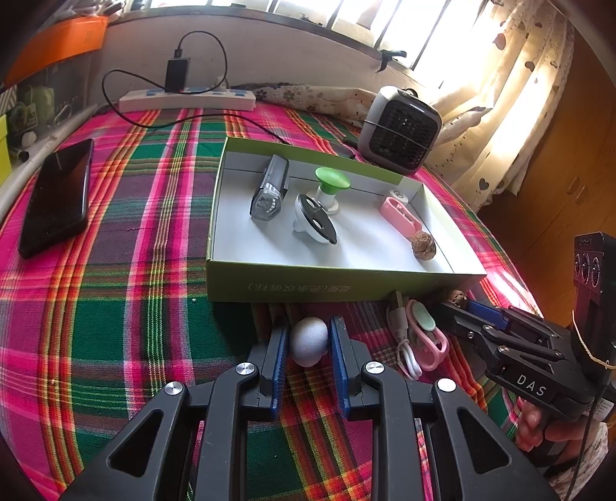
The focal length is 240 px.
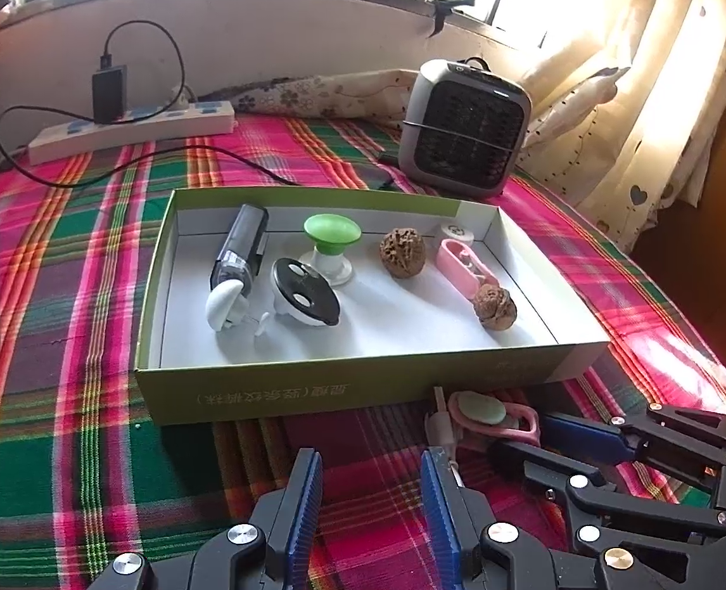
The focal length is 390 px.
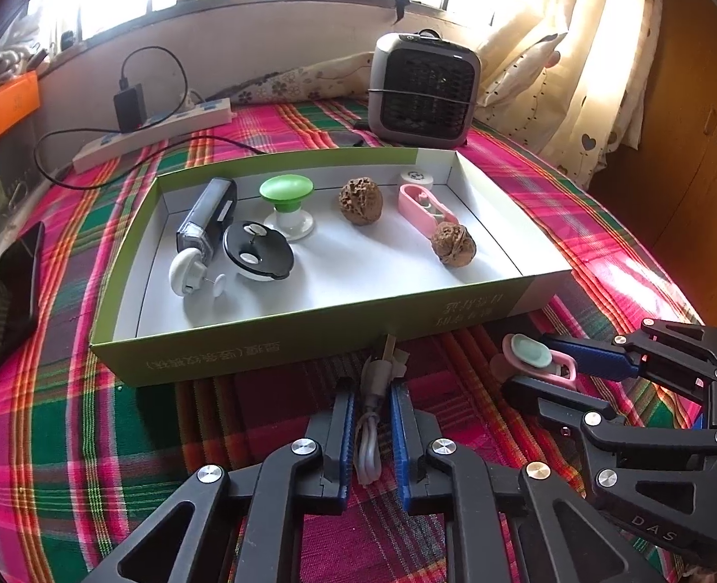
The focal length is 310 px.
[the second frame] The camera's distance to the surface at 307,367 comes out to 13.7 cm.
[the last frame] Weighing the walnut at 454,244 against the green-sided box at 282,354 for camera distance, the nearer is the green-sided box.
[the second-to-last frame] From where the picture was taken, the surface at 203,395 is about 13.2 cm away.
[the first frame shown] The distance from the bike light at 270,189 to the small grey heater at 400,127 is 26.7 cm.
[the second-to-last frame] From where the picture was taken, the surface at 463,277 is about 24.7 cm away.
